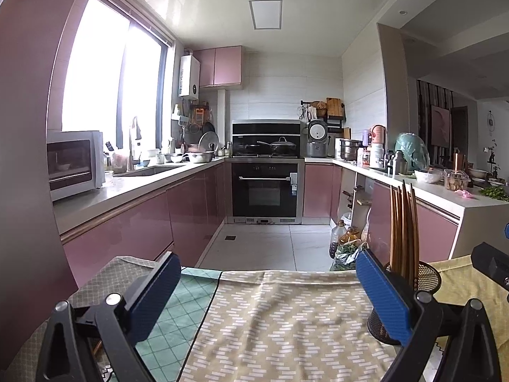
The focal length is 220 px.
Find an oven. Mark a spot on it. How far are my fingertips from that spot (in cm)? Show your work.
Where the fingertips would meet: at (267, 247), depth ≈ 13.1 cm
Oven: at (266, 185), depth ≈ 249.8 cm
Forward = object depth − fingertip depth = 249.8 − 13.1 = 236.7 cm
Right of the fingertips ≈ -1.8 cm
Down from the fingertips ≈ -9.8 cm
Straight-line distance = √(forward² + right² + down²) = √(236.7² + (-1.8)² + (-9.8)²) = 236.9 cm
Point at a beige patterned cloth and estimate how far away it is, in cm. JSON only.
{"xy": [284, 346], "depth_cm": 23.4}
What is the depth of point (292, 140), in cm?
274.8
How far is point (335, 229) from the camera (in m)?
1.804
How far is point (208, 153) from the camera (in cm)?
184.9
